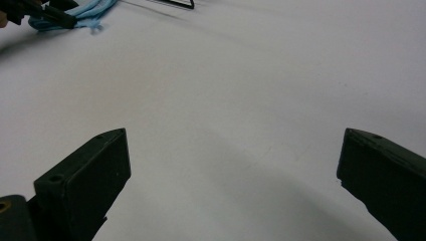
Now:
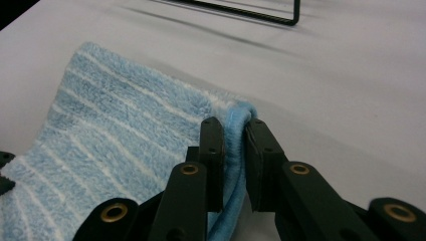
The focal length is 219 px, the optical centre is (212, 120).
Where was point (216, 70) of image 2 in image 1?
[148, 27]
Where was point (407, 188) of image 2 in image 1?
[199, 62]
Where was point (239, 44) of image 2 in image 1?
[165, 17]
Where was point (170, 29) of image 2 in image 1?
[135, 10]
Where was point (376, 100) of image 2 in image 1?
[208, 36]
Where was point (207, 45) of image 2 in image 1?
[150, 17]
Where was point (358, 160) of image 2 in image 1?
[188, 56]
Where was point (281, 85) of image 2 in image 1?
[174, 32]
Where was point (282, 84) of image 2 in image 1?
[174, 32]
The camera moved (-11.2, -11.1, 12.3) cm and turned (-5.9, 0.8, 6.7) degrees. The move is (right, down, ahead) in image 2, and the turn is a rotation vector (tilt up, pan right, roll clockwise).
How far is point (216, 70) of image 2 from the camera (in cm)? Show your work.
Match in image 1: (148, 27)
Lens distortion: small
With the camera's turn undone = (148, 27) rotated by (5.9, -0.8, -6.7) degrees = (129, 8)
Disparity in x = 129 - 216 = -87 px
Pixels from centre = 129 - 212 = -83 px
Depth = (focal length × move right - pixels from centre × move ahead) / disparity = (219 × (-11.2) - (-83) × 12.3) / (-87) = (-2452.8 - (-1020.9)) / (-87) = -1431.9 / (-87) = 16.5 cm
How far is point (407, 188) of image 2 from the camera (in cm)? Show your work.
Match in image 1: (199, 62)
Lens distortion: small
With the camera's turn undone = (199, 62) rotated by (5.9, -0.8, -6.7) degrees = (187, 39)
Disparity in x = 187 - 407 = -220 px
Pixels from centre = 187 - 212 = -25 px
Depth = (focal length × move right - pixels from centre × move ahead) / disparity = (219 × (-11.2) - (-25) × 12.3) / (-220) = (-2452.8 - (-307.5)) / (-220) = -2145.3 / (-220) = 9.8 cm
